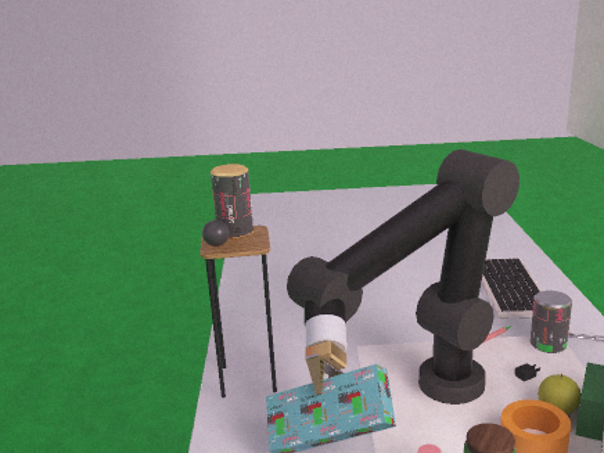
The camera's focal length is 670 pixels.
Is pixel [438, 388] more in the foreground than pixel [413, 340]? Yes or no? Yes
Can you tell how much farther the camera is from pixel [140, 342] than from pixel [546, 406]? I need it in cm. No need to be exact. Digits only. 161
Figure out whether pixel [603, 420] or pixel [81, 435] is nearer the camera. pixel [603, 420]
